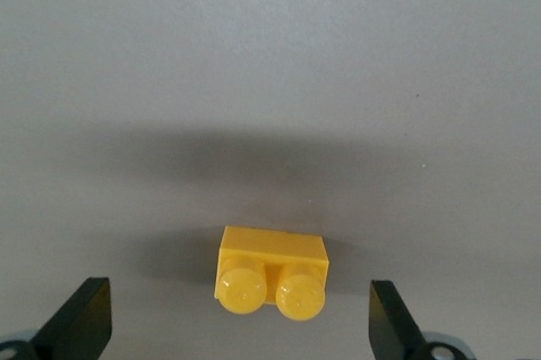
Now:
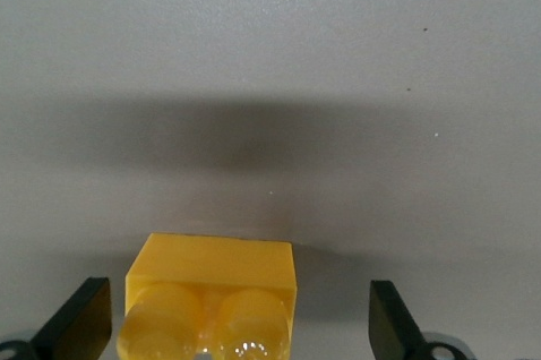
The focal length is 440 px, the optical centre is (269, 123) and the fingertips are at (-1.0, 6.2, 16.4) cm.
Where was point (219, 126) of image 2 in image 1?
[268, 153]
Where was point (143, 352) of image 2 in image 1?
[234, 295]
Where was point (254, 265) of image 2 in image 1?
[299, 248]
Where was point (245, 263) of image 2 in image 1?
[293, 247]
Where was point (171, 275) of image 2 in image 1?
[245, 251]
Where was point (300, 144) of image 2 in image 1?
[327, 168]
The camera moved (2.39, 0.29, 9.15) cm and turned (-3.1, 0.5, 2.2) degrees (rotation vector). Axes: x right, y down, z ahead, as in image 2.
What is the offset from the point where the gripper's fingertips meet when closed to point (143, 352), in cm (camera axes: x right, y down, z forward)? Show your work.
In image 1: (234, 295)
Lens distortion: small
Without the rotation = (234, 295) rotated by (3.1, -0.5, -2.2) degrees = (237, 269)
Shift in x = 237 − 143 = 94 px
Pixels from centre = 237 − 269 = -32 px
Depth = (focal length × move right − pixels from centre × move ahead) ÷ shift = (440 × 2.39 − (-32) × 9.15) ÷ 94 = (1051.6 − (-292.8)) ÷ 94 = 1344.4 ÷ 94 = 14.3 cm
Right of the camera = (x − centre x) × depth ÷ focal length = (143 − 269) × 14.3 ÷ 440 = -4.1 cm
Down from the camera = (y − centre y) × depth ÷ focal length = (352 − 123) × 14.3 ÷ 440 = 7.4 cm
From the fingertips = (right, down, depth) − fingertips = (-4.1, 7.4, 14.3) − (-1.0, 6.2, 16.4) = (-3.1, 1.2, -2.1) cm
If I closed now, would that point be between the fingertips? maybe
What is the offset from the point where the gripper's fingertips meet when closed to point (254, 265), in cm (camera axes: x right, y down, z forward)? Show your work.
In image 1: (299, 248)
Lens distortion: small
Without the rotation = (299, 248) rotated by (3.1, -0.5, -2.2) degrees = (299, 221)
Shift in x = 299 − 254 = 45 px
Pixels from centre = 299 − 269 = 30 px
Depth = (focal length × move right − pixels from centre × move ahead) ÷ shift = (440 × 2.39 − 30 × 9.15) ÷ 45 = (1051.6 − 274.5) ÷ 45 = 777.1 ÷ 45 = 17.3 cm
Right of the camera = (x − centre x) × depth ÷ focal length = (254 − 269) × 17.3 ÷ 440 = -0.6 cm
Down from the camera = (y − centre y) × depth ÷ focal length = (265 − 123) × 17.3 ÷ 440 = 5.6 cm
From the fingertips = (right, down, depth) − fingertips = (-0.6, 5.6, 17.3) − (-1.0, 6.2, 16.4) = (0.4, -0.6, 0.9) cm
If I closed now, would that point be between the fingertips? maybe
